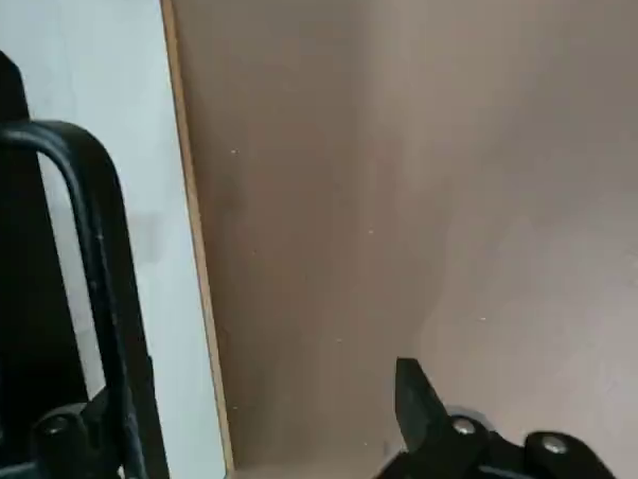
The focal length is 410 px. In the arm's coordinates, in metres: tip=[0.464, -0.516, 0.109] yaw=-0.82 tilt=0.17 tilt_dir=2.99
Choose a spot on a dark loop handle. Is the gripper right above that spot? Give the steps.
Dark loop handle: at (99, 246)
Where the gripper would land: (314, 270)
Gap right in the picture ≈ -0.028 m
Gap up in the picture ≈ 0.061 m
Picture right, in the arm's axes = (cos(yaw), sin(yaw)) = (cos(-0.82), sin(-0.82)) = (0.682, -0.731)
Picture up, in the arm's axes = (-sin(yaw), cos(yaw)) = (0.731, 0.682)
Move = gap right · picture right + gap up · picture up = -0.028 · (0.682, -0.731) + 0.061 · (0.731, 0.682) = (0.025, 0.062) m
Target = tip + move = (0.464, -0.516) + (0.025, 0.062) = (0.489, -0.454) m
Length of the move = √(0.025² + 0.062²) = 0.067 m
Lined up (within 0.02 m)? 0.067 ≥ 0.02, so no
